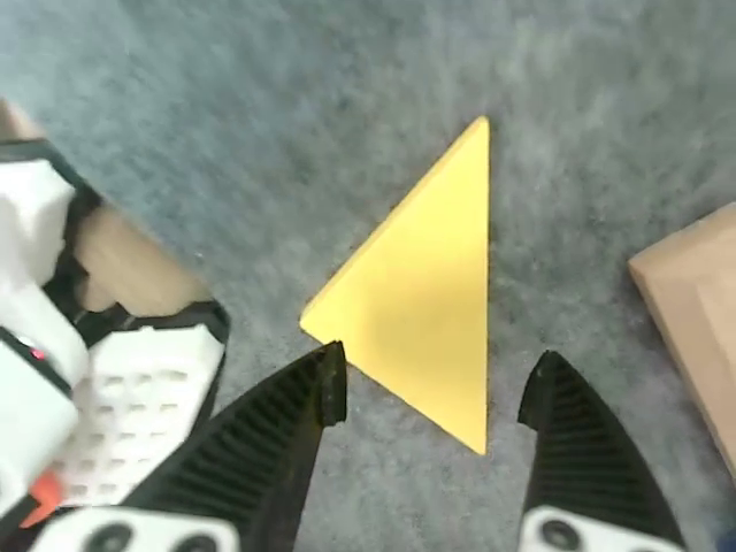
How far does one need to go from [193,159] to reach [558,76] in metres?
0.090

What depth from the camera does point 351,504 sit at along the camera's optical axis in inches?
7.60

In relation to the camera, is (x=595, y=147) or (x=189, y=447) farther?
(x=595, y=147)

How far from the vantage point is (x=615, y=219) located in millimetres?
139

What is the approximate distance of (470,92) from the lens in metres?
0.125

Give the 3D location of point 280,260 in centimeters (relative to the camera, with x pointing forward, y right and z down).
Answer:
(14.6, -2.3, -0.3)

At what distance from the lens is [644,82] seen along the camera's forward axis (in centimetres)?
12.4

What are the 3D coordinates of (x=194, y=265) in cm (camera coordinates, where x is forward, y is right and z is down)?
(14.3, -4.6, -0.1)

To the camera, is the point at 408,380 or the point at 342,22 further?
the point at 408,380

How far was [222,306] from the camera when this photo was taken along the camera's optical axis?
153 mm

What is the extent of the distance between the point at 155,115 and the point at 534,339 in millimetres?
121

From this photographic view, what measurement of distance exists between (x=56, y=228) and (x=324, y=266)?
0.070 meters

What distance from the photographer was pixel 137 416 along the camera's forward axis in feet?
0.476

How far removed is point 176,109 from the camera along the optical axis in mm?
126

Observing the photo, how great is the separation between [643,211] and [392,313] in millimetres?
71

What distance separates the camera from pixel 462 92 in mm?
125

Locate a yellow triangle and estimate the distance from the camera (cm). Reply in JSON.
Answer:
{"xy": [420, 299], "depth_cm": 14.4}
